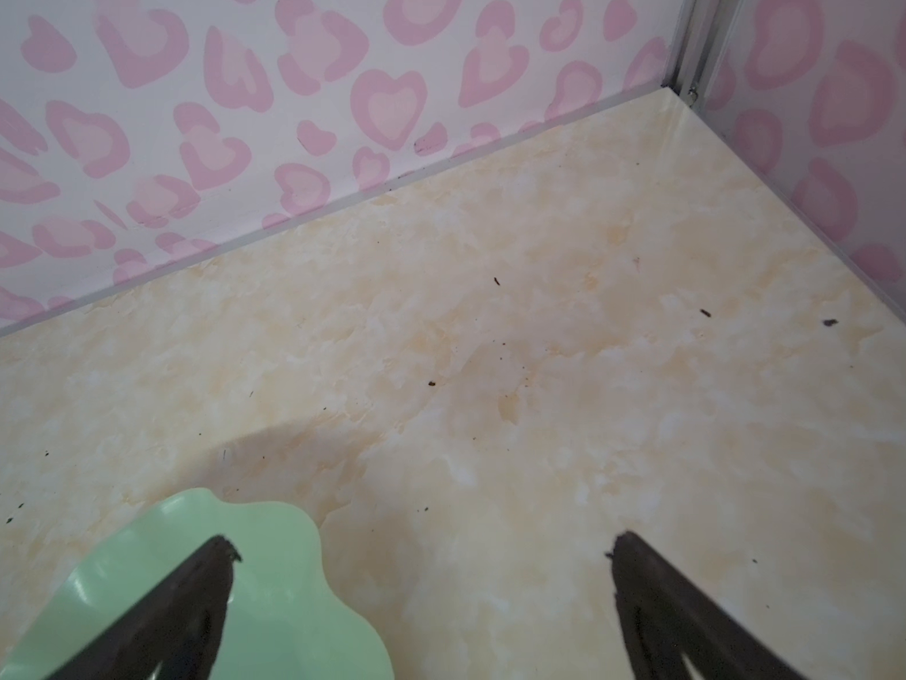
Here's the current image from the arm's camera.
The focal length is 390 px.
Prompt: The pale green fruit bowl at [293, 633] is the target. How far do I shift sideways and vertically to align?
Options: 72mm to the right, 162mm up | 72mm to the left, 162mm up | 72mm to the right, 162mm down | 72mm to the left, 162mm down
Response: 72mm to the left, 162mm down

Prompt: fingertips to the pale green fruit bowl at [293, 633], forward component along the gripper's pointing direction only?
Options: 69mm | 642mm | 305mm | 145mm
Response: 69mm

